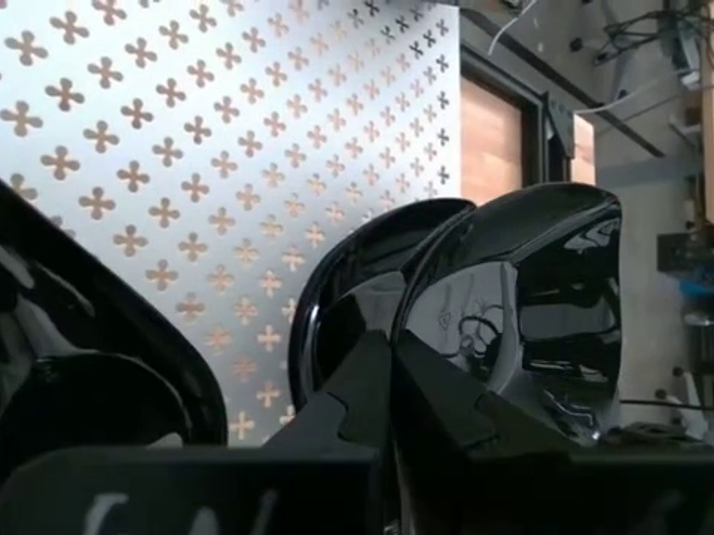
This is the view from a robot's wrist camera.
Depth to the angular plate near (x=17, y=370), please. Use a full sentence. Looking through the camera, the angular plate near (x=17, y=370) is about 81mm away.
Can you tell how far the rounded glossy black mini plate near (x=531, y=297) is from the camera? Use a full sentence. Relative to the camera, the rounded glossy black mini plate near (x=531, y=297) sits at a depth of 129mm.
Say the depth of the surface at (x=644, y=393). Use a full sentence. From the viewpoint of this photo, the surface at (x=644, y=393) is 2829mm away.
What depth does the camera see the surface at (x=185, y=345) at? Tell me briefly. The camera is separated from the surface at (x=185, y=345) by 103mm.
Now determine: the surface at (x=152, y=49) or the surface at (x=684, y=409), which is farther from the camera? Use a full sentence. Depth comparison of the surface at (x=152, y=49) and the surface at (x=684, y=409): the farther is the surface at (x=684, y=409).
